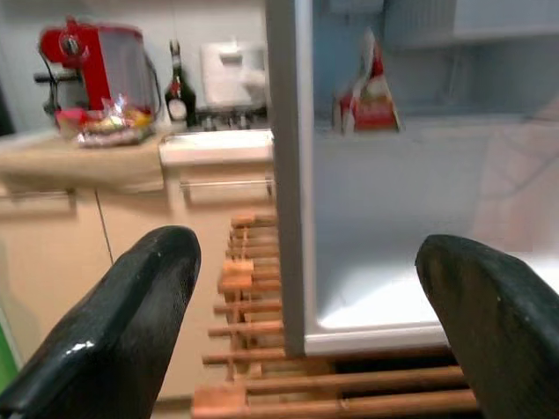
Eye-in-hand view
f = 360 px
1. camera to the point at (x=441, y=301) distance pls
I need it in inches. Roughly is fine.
4 inches
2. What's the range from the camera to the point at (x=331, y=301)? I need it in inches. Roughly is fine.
17 inches
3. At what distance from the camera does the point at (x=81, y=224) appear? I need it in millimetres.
820 millimetres
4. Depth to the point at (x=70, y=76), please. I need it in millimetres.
1015 millimetres
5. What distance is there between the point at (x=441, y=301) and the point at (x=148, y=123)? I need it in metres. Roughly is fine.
0.90 metres
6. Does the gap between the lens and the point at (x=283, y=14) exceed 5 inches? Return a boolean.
true
